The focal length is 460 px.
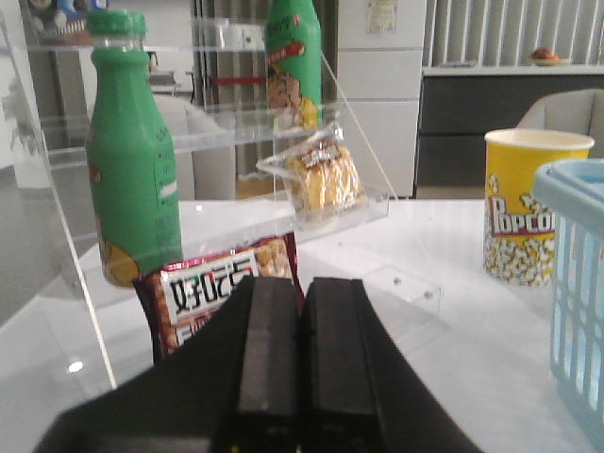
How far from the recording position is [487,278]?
0.606m

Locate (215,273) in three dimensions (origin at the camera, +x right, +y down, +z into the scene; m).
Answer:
(-0.069, 0.053, 0.364)

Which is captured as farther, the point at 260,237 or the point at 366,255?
the point at 366,255

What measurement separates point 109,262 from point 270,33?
0.303 metres

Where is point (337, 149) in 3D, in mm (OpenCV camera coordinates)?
(39, -63, 523)

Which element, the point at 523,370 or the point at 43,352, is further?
the point at 43,352

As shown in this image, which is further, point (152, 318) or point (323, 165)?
point (323, 165)

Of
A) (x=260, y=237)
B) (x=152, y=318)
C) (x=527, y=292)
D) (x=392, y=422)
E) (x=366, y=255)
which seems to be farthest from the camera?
(x=366, y=255)

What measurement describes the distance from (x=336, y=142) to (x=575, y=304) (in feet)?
0.936

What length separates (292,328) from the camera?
0.304 ft

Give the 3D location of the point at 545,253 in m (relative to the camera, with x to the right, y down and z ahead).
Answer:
(0.296, 0.058, 0.568)

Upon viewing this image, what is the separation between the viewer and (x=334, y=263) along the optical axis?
0.658m

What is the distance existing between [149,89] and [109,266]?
0.144 m

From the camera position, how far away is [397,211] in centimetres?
87.2

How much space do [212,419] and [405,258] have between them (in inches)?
24.87

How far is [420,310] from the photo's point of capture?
0.532 meters

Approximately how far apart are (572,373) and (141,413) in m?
0.404

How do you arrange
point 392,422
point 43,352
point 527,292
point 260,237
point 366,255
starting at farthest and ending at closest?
point 366,255, point 527,292, point 43,352, point 260,237, point 392,422

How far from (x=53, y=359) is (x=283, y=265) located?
0.251 meters

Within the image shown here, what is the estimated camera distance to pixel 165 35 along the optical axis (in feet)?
1.631

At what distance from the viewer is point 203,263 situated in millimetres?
361

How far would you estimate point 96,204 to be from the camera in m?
0.363

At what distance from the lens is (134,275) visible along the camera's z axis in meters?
0.369
